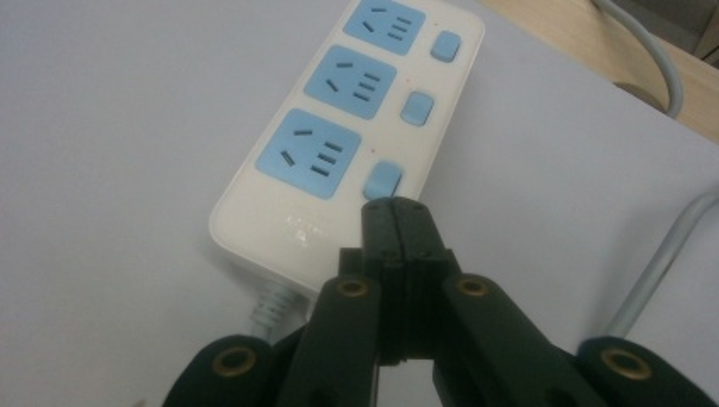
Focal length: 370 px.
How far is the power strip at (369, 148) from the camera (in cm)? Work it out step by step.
Real span ~ 7.1 cm
Opposite edges: (289, 95), (423, 184)
Apparent span = sqrt((423 - 289)**2 + (184 - 95)**2) = 161 px
Depth = focal length * real span / apparent span = 370 * 7.1 / 161 = 16.3 cm
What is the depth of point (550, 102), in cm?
21.6
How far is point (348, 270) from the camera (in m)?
0.084
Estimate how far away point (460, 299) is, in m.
0.068
